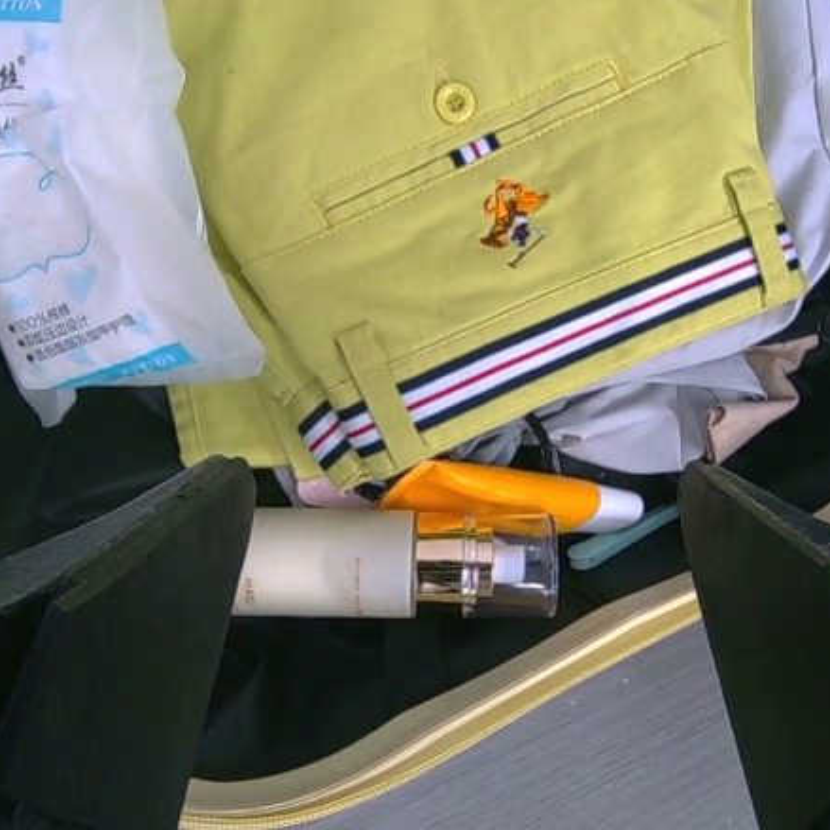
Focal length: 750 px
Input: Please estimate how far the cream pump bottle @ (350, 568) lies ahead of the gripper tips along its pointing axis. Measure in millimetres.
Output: 42 mm
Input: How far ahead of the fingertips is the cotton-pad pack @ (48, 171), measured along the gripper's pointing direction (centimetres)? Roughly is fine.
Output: 10 cm
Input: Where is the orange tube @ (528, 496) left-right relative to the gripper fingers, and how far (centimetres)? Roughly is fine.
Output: 2 cm to the right
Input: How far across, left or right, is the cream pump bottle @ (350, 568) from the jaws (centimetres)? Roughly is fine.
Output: 5 cm to the left
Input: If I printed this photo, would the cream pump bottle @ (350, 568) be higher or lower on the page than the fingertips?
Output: Lower
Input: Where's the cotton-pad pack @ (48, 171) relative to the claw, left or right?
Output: Left
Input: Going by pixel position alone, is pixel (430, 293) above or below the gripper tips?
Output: Above
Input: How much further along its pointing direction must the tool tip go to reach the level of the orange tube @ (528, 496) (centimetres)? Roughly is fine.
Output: 8 cm
